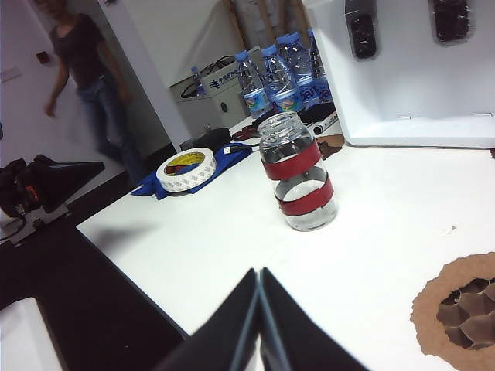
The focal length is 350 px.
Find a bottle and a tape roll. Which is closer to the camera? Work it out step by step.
Bottle: at (282, 92), depth ≈ 75.2 cm
Tape roll: at (171, 177), depth ≈ 65.3 cm
Depths: 65.3 < 75.2
Closer: tape roll
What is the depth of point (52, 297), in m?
2.228
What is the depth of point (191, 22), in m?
2.560
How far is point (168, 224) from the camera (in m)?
0.580
